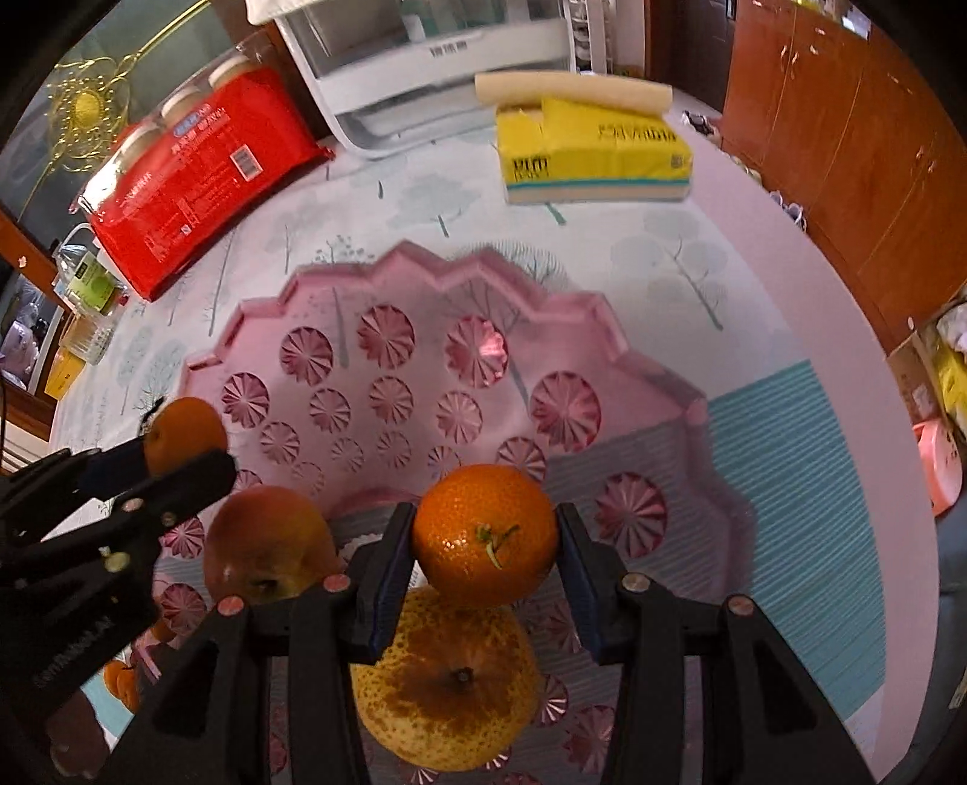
From this photo, how wide is the orange located at <485, 527>?
(a) 12 mm (b) 77 mm (c) 41 mm (d) 22 mm
Answer:
c
Compute the depth of the orange located at <485, 527> in camera coordinates.
(a) 26 mm (b) 92 mm (c) 14 mm (d) 49 mm
Answer:
b
Work out which of the apple located at <454, 685> and the yellow box located at <562, 151> is closer to the camera.
(a) the yellow box (b) the apple
Answer:
b
